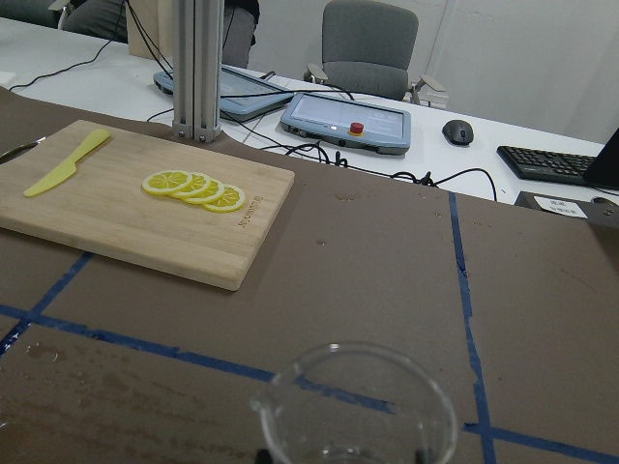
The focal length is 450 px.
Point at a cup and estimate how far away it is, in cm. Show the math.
Position in the image: (351, 401)
Endpoints: (251, 403), (450, 403)
Span in pixels = 450 − 251 = 199 px
True span ≈ 16.6 cm
Depth = focal length × true span / span in pixels = 450 × 16.6 / 199 = 37.5 cm
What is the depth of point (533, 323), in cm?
47.8
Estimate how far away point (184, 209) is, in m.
0.517
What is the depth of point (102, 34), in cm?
142.1
